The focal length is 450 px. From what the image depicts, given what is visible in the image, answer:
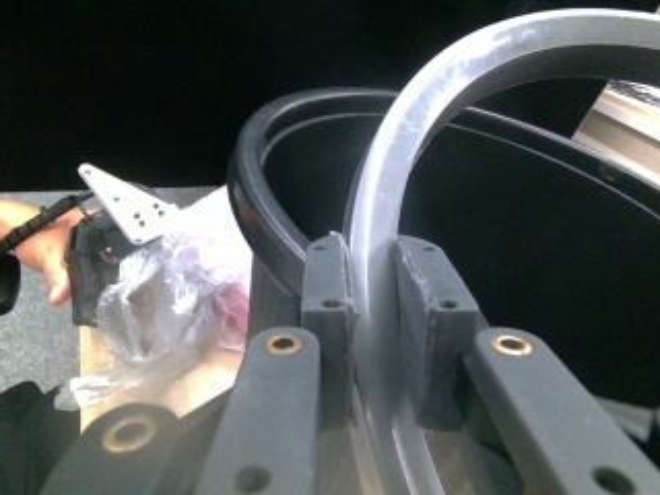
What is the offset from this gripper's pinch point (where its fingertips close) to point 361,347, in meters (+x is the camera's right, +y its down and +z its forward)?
(-0.003, 0.014, -0.020)

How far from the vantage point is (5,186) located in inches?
50.22

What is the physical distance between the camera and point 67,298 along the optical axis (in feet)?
1.23

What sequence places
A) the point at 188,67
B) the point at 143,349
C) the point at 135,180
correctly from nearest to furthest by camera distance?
the point at 143,349
the point at 188,67
the point at 135,180

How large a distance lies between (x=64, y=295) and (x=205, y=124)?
103.5 centimetres

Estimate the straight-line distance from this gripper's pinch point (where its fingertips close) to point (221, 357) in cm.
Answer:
34.4

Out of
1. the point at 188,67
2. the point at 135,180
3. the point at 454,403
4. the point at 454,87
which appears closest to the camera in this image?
the point at 454,403

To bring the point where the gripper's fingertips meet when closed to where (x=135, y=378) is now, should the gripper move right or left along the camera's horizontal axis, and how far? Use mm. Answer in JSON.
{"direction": "left", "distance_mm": 168}

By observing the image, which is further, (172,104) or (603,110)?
(603,110)

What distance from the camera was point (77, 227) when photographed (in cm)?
37.9

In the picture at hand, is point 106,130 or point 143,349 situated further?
point 106,130

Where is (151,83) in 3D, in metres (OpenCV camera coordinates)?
(-0.471, -0.433, 1.179)

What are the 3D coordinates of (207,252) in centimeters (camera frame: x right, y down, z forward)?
(-10.3, 0.4, 37.8)

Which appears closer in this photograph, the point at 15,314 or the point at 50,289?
the point at 50,289

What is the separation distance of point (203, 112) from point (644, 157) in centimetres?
141.5

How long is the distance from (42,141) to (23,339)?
52.6 centimetres

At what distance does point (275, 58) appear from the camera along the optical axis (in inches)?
48.55

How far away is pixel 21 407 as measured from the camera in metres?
0.41

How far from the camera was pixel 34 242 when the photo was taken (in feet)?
1.30

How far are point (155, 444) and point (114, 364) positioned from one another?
353 millimetres

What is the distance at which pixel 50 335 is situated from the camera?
1159 millimetres

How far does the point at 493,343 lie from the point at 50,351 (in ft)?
4.26

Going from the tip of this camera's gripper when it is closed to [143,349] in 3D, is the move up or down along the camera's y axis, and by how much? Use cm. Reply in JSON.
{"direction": "down", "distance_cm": 7.7}

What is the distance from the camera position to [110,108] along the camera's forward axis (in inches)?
47.06

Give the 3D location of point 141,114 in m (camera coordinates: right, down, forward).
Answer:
(-0.520, -0.367, 1.234)

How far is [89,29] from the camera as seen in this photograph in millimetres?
1034

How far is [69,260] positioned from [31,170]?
43.47 inches
